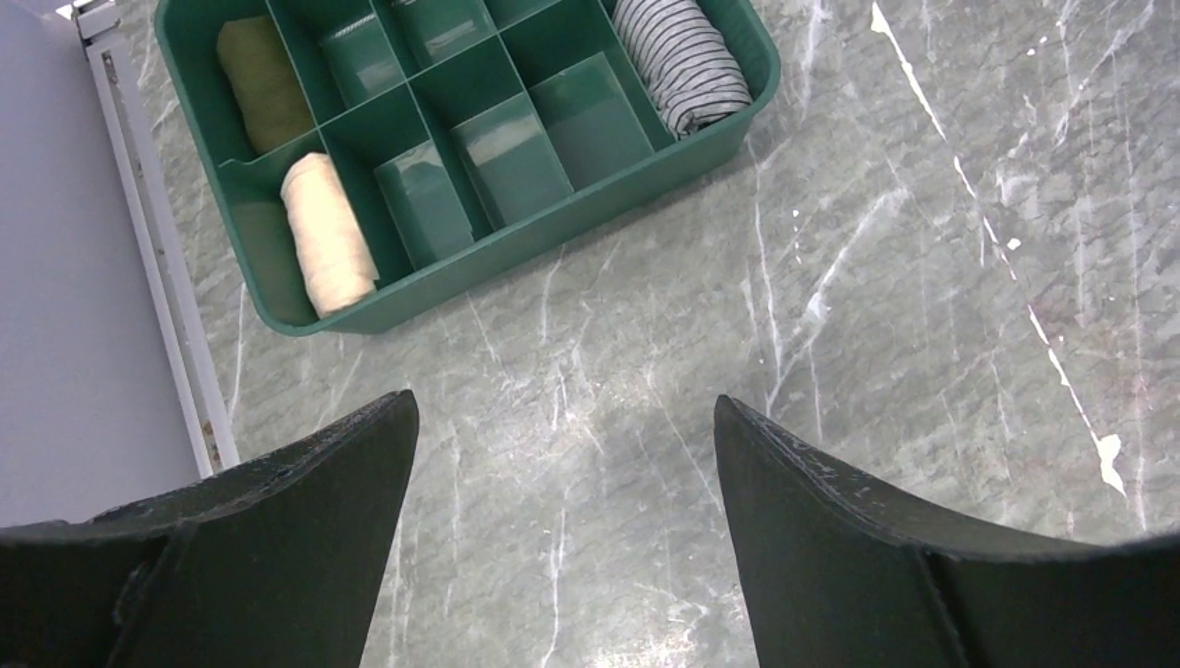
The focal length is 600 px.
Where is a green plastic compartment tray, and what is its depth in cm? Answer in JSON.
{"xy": [493, 135], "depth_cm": 40.5}
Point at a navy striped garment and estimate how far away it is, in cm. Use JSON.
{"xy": [674, 42], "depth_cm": 33.1}
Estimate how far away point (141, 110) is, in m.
0.460
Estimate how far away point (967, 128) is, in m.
0.367
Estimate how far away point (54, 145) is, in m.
0.436
